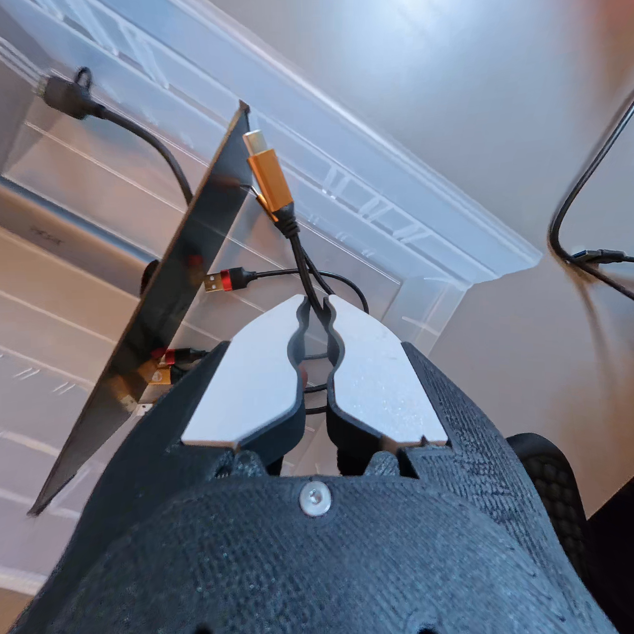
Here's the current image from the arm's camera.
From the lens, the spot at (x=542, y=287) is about 22.8 cm away.
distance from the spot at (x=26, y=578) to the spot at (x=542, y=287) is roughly 35.2 cm
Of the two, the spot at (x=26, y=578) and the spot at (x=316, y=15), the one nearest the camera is the spot at (x=26, y=578).
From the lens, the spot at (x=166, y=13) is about 8.7 cm away.
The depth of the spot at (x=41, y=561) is 10.7 cm.
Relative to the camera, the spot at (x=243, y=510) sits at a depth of 4.8 cm.
